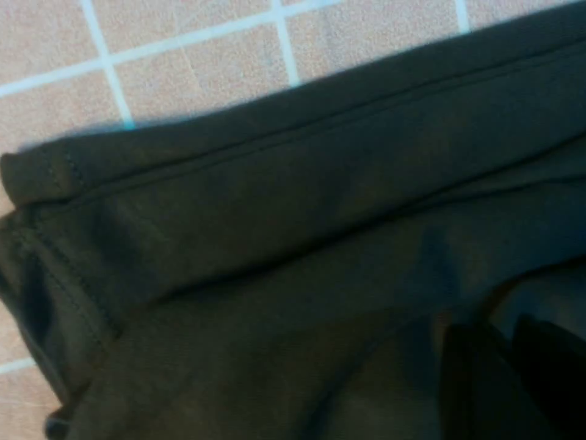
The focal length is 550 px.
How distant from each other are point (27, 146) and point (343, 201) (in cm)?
8.9

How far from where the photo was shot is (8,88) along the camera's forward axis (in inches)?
5.84

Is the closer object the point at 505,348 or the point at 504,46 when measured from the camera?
the point at 505,348

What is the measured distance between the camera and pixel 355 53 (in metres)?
0.150

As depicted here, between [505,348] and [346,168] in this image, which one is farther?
[346,168]

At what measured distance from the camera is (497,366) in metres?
0.097

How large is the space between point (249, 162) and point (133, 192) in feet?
0.107

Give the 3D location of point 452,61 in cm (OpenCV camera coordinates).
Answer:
(4.2, -4.2, 14.9)

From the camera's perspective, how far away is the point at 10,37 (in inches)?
5.70

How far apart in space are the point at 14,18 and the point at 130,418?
0.376 feet

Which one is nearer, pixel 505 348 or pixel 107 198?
pixel 505 348

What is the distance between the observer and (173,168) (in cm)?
15.1

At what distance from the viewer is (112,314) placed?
0.528 ft

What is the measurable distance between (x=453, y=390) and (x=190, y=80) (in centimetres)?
10.2

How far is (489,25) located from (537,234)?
2.32 inches

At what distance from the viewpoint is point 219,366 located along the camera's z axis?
0.524ft

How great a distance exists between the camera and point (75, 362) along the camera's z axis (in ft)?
0.538

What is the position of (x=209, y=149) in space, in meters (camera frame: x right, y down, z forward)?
(-0.023, -0.019, 0.151)

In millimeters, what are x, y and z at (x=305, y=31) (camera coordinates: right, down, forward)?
(3, -50, 148)

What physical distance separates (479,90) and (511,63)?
1.1cm

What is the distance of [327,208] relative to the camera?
157 millimetres
